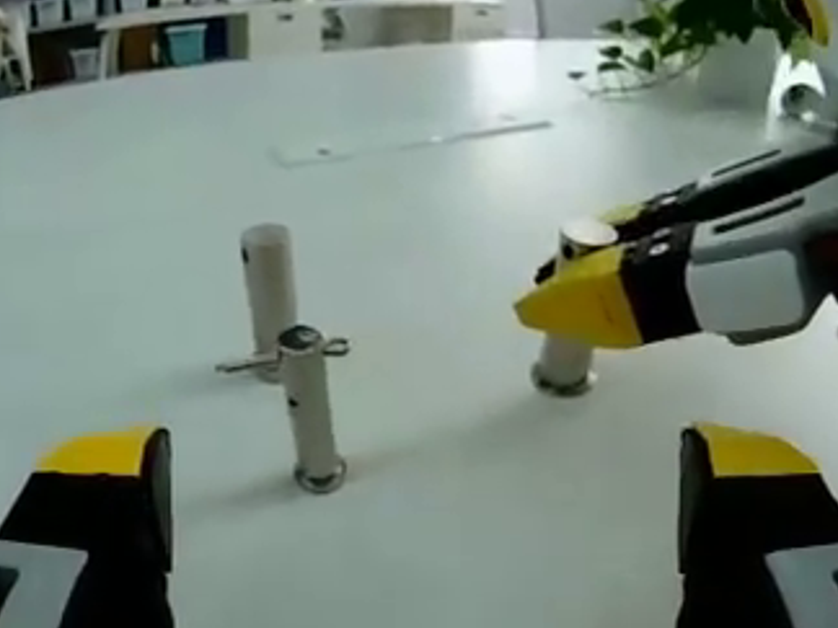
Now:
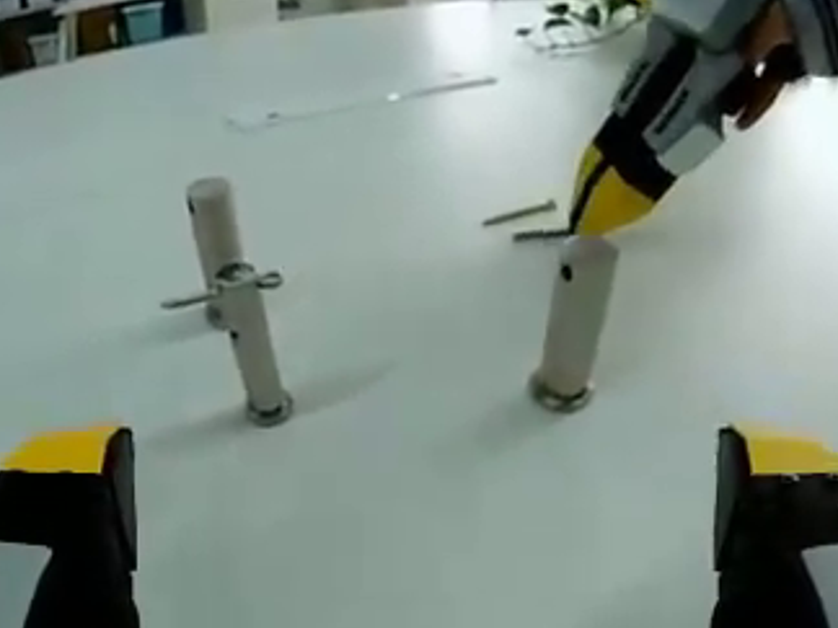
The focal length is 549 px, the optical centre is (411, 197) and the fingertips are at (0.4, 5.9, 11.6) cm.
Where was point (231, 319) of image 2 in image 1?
[290, 386]
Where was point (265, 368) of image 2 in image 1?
[321, 437]
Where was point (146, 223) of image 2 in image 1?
[191, 256]
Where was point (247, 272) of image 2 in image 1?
[311, 337]
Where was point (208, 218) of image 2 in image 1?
[262, 267]
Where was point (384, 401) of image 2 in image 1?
[442, 471]
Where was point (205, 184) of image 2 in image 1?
[261, 231]
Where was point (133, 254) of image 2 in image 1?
[176, 287]
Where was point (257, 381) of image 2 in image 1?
[312, 450]
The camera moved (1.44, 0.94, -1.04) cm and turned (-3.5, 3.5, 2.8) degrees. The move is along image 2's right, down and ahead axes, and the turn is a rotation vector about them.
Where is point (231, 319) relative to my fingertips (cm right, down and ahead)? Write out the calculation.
In image 1: (290, 386)
Lens distortion: too large to triangulate
Depth ≈ 16.5 cm
Right of the camera ≈ -5.7 cm
Down from the camera ≈ 3.9 cm
Offset = (right, down, depth) - fingertips = (-5.7, 3.9, 16.5) - (0.4, 5.9, 11.6) = (-6.1, -2.0, 4.9) cm
Between the fingers? no
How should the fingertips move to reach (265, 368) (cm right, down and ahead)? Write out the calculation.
In image 1: (321, 437)
Lens distortion: too large to triangulate
Depth ≈ 17.7 cm
Right of the camera ≈ -5.0 cm
Down from the camera ≈ 5.9 cm
Offset = (right, down, depth) - fingertips = (-5.0, 5.9, 17.7) - (0.4, 5.9, 11.6) = (-5.4, 0.0, 6.1) cm
Between the fingers? no
